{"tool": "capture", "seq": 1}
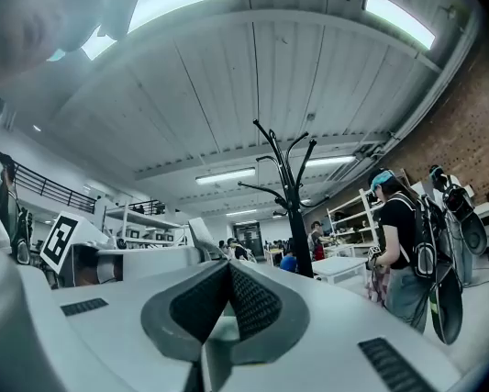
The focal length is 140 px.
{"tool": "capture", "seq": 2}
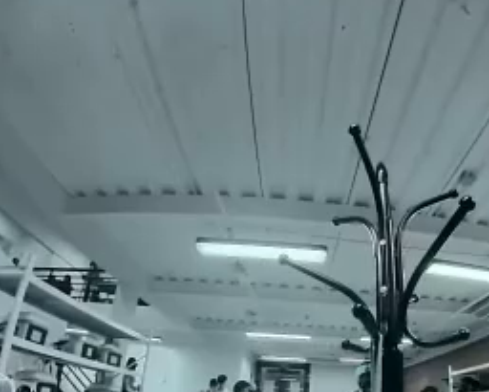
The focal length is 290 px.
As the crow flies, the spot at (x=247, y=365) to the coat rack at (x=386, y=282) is 4.21 meters.
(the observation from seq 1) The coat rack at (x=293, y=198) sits 0.50 meters from the camera.
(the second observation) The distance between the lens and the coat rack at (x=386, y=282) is 0.43 meters.
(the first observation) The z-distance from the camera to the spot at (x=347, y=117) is 1.96 meters.
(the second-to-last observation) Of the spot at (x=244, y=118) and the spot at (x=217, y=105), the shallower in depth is the spot at (x=217, y=105).
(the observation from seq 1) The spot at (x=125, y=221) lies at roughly 1.61 meters from the camera.
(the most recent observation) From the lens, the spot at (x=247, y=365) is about 3.88 meters away.
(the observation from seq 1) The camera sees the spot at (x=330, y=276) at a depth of 1.34 meters.
